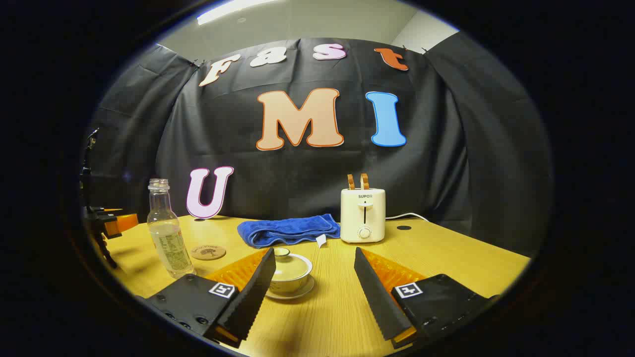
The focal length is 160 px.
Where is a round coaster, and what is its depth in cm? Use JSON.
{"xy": [208, 252], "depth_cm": 30.2}
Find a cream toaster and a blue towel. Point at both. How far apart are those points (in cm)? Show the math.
Cream toaster: pixel (363, 214), depth ≈ 43.1 cm
Blue towel: pixel (287, 229), depth ≈ 50.8 cm
Gap across the image ≈ 24.3 cm
Depth gap = 50.8 - 43.1 = 7.7 cm
Distance = sqrt(gap across the image^2 + depth gap^2) = sqrt(24.3^2 + 7.7^2) = 25.5 cm
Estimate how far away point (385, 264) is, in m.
0.106
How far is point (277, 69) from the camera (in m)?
0.649
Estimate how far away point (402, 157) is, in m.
0.658
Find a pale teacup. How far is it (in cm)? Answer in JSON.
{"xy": [289, 272], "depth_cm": 18.5}
